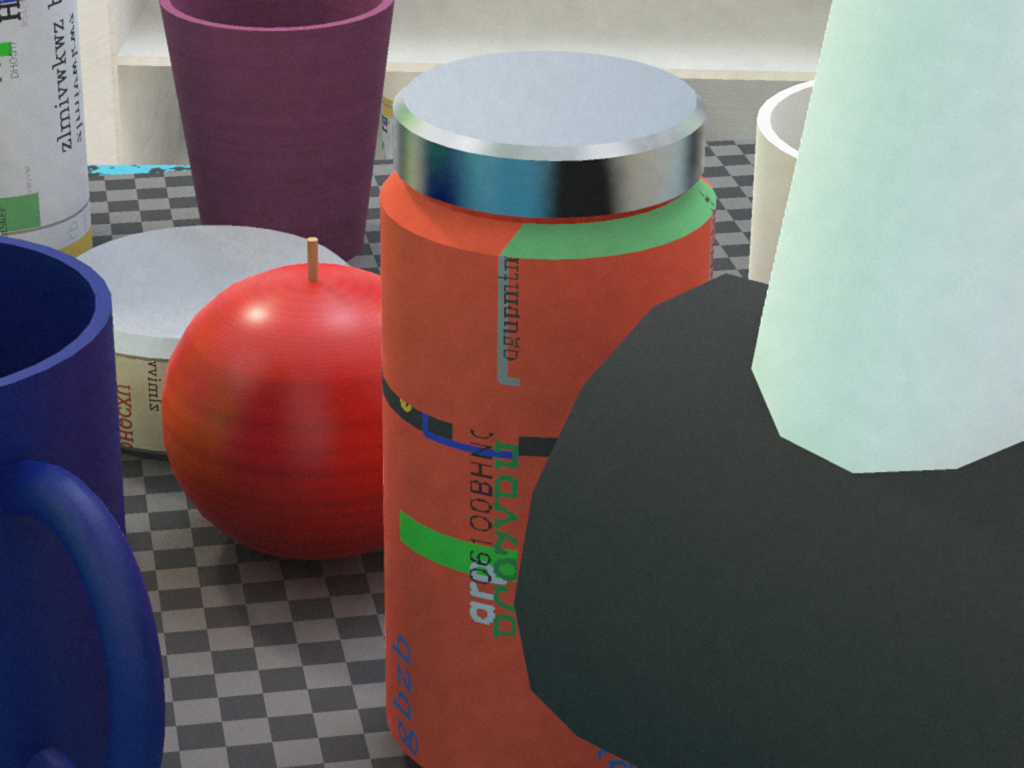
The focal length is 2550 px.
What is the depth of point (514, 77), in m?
0.493
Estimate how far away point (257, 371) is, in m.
0.575
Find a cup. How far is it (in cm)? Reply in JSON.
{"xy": [281, 111], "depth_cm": 74.1}
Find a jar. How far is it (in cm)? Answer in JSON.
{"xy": [502, 350], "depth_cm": 47.1}
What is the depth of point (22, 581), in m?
0.463
